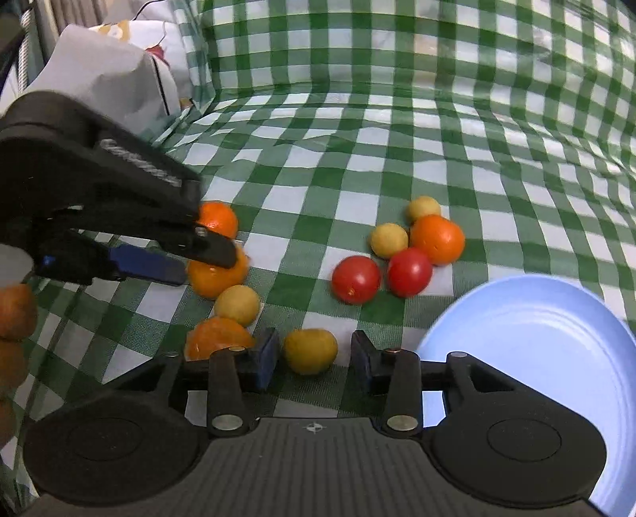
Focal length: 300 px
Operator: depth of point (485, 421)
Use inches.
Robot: About 2.0 in
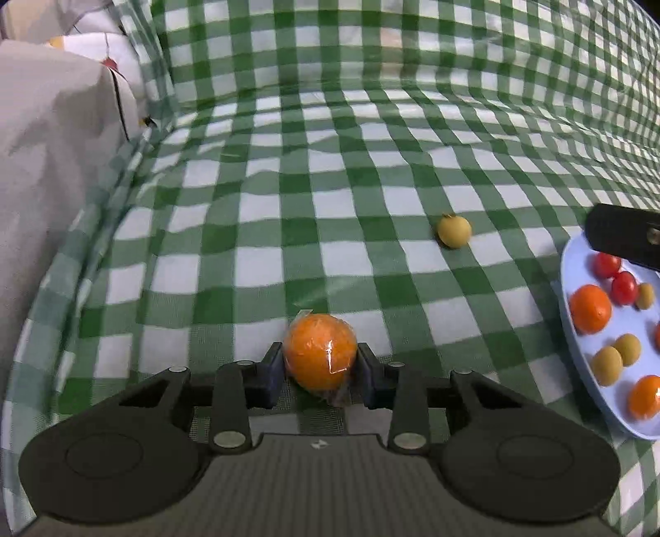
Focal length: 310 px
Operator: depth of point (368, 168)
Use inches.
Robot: About 10.9 in
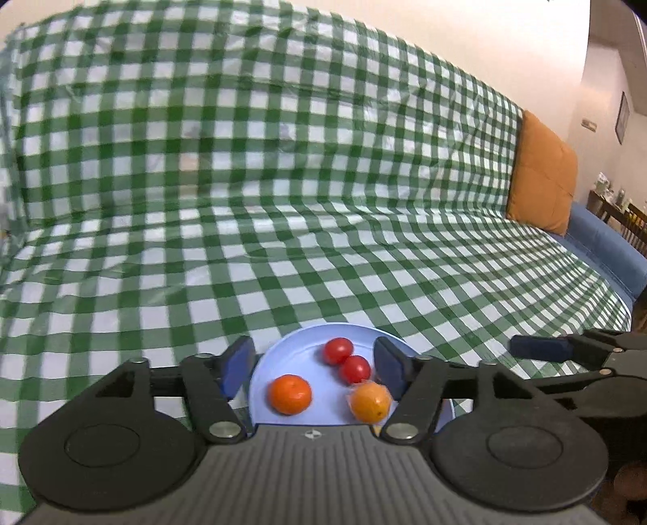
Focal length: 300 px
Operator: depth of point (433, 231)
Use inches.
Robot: About 26.0 in
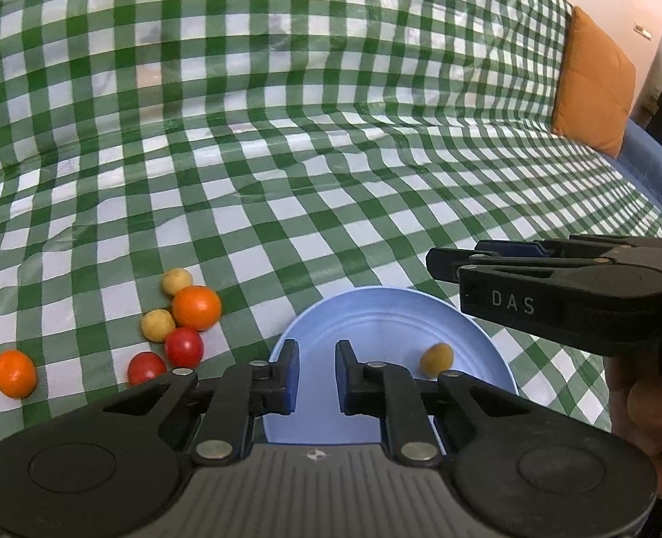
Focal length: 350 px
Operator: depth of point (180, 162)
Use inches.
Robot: About 14.8 in
